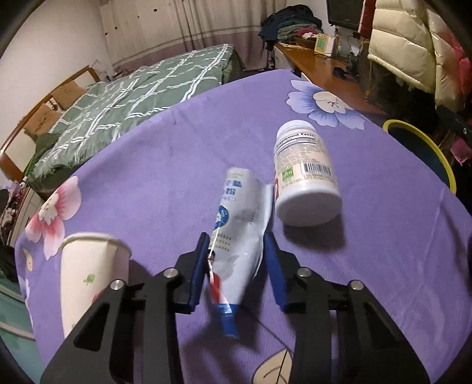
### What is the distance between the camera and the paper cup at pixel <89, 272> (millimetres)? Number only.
75

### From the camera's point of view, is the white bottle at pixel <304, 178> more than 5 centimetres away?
yes

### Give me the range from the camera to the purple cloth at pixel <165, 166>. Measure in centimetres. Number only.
18.1

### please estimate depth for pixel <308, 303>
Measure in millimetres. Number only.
56

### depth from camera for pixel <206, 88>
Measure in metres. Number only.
0.673

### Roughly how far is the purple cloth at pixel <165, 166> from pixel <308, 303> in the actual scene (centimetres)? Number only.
17.6

